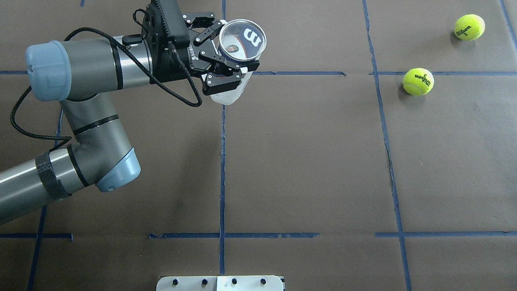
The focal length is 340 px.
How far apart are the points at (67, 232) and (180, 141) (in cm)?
31.6
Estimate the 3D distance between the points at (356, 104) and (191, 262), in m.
0.545
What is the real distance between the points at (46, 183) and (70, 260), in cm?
31.5
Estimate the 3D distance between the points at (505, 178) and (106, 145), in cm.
89.0
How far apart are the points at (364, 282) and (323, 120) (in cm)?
36.8
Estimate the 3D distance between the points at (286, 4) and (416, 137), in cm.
49.1
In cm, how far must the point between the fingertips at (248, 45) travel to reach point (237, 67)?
6.6
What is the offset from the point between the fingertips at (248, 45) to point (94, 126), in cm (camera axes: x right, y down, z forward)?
-24.2, 13.6, -4.5
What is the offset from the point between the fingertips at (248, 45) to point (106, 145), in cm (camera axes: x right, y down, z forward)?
-22.6, 16.5, -4.2
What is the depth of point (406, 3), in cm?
98.0
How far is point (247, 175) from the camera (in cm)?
80.2
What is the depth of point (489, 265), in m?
0.740
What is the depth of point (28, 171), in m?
0.511
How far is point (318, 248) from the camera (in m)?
0.749
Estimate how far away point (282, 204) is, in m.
0.784
